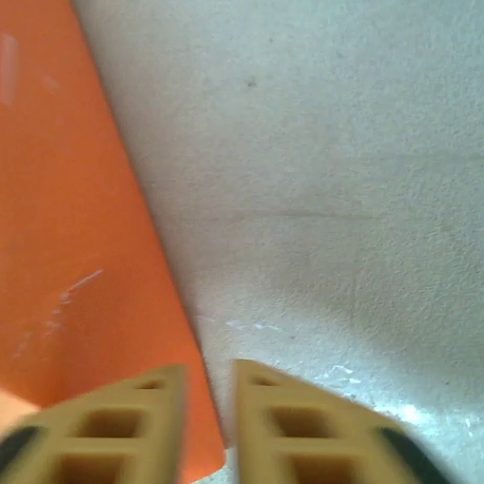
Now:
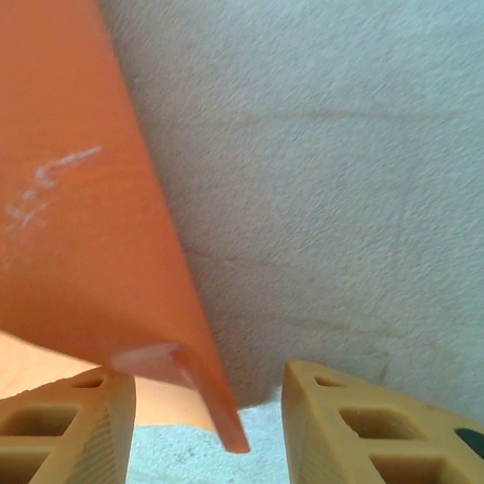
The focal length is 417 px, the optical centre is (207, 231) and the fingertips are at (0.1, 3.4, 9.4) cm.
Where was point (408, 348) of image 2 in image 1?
[369, 391]
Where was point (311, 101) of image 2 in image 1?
[281, 204]
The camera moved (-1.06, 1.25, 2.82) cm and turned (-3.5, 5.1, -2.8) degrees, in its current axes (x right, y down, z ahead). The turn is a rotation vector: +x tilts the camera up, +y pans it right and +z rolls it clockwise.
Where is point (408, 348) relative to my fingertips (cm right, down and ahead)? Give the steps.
Match in image 1: (369, 391)
Lens distortion: small
Corrected for the turn = (369, 391) rotated by (3.5, -5.1, 2.8) degrees = (318, 365)
Shift in x = 318 - 408 = -90 px
Pixels from centre = 318 - 207 = 111 px
Depth = (focal length * move right - pixels from centre * move ahead) / shift = (417 * (-1.06) - 111 * 2.82) / (-90) = (-442.02 - 313.02) / (-90) = -755.04 / (-90) = 8.4 cm
Right of the camera = (x - centre x) * depth / focal length = (408 - 207) * 8.4 / 417 = 4.0 cm
Down from the camera = (y - centre y) * depth / focal length = (348 - 231) * 8.4 / 417 = 2.4 cm
Offset = (right, down, depth) - fingertips = (4.0, 2.4, 8.4) - (0.1, 3.4, 9.4) = (3.9, -1.0, -1.0) cm
Between the fingers? maybe
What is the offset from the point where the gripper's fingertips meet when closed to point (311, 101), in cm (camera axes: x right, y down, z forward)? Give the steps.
Match in image 1: (281, 204)
Lens distortion: small
Corrected for the turn = (281, 204) rotated by (3.5, -5.1, 2.8) degrees = (245, 181)
Shift in y = 181 - 101 = 80 px
Pixels from centre = 181 - 231 = -50 px
Depth = (focal length * move down - pixels from centre * move ahead) / shift = (417 * 1.25 - (-50) * 2.82) / 80 = (521.25 - (-141)) / 80 = 662.25 / 80 = 8.3 cm
Right of the camera = (x - centre x) * depth / focal length = (311 - 207) * 8.3 / 417 = 2.1 cm
Down from the camera = (y - centre y) * depth / focal length = (101 - 231) * 8.3 / 417 = -2.6 cm
Offset = (right, down, depth) - fingertips = (2.1, -2.6, 8.3) - (0.1, 3.4, 9.4) = (2.0, -6.0, -1.1) cm
Between the fingers? no
